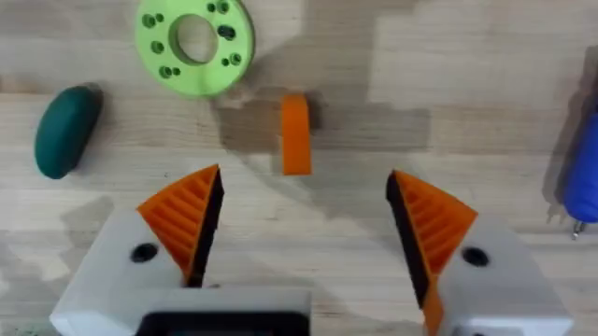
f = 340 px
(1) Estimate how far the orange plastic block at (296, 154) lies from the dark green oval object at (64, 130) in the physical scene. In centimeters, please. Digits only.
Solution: 19.1
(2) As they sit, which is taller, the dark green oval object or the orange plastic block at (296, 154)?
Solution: orange plastic block
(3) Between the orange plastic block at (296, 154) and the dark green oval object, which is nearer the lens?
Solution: orange plastic block
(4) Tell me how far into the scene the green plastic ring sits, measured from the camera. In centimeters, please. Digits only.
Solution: 25.8
